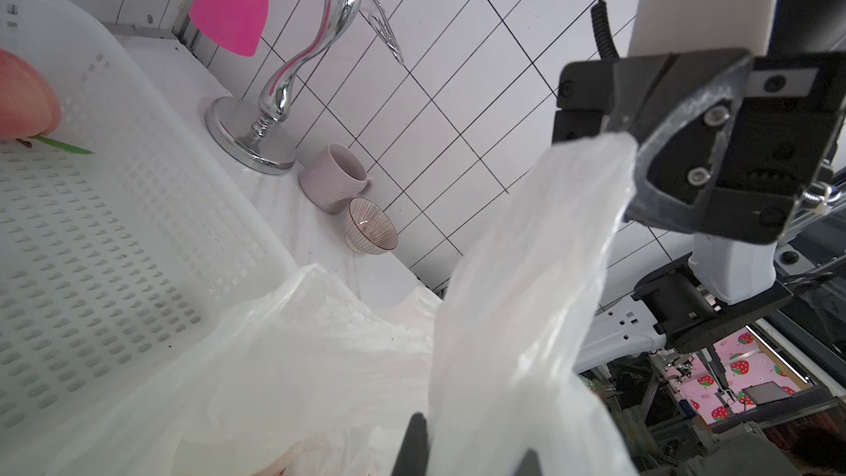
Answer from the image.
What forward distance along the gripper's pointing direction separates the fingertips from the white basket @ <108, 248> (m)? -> That'd be 0.21 meters.
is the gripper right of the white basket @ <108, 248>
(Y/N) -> Y
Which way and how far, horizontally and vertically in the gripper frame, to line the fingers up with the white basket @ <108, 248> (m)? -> The gripper should go 0.30 meters to the left and 0.05 meters down.
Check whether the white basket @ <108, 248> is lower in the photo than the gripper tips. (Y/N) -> N.
